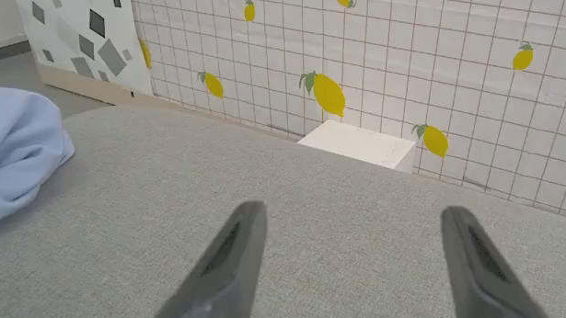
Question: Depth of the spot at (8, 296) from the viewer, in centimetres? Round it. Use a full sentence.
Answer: The depth of the spot at (8, 296) is 31 centimetres.

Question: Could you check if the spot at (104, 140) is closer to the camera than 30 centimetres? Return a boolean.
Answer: false

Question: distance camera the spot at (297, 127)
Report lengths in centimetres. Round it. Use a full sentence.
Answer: The spot at (297, 127) sits 112 centimetres from the camera.

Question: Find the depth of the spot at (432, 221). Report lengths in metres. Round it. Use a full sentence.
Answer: The estimated depth of the spot at (432, 221) from the camera is 0.36 metres.

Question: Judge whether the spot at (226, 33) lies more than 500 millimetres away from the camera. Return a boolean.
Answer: true

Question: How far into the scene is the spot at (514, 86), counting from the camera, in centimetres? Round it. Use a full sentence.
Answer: The distance from the camera to the spot at (514, 86) is 79 centimetres.

